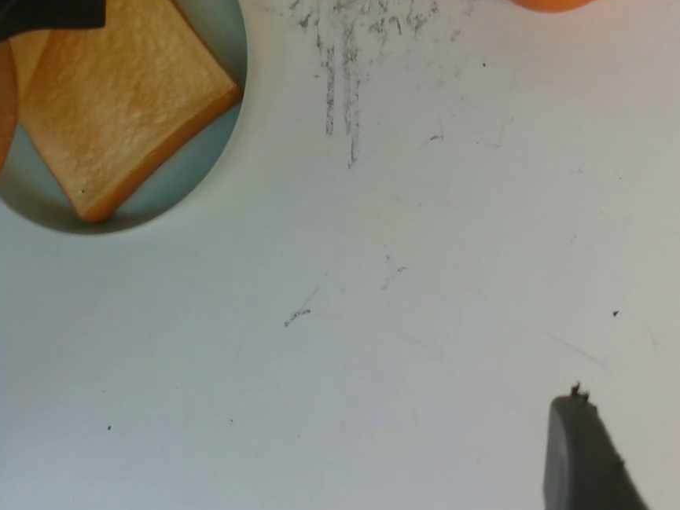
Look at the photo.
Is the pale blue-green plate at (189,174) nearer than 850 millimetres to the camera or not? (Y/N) Y
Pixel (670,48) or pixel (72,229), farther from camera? I think pixel (72,229).
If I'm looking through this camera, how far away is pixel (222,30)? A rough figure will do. Maybe 410 millimetres.
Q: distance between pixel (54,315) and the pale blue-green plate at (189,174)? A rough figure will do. approx 120 millimetres
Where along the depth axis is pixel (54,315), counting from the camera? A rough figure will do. 434 millimetres.
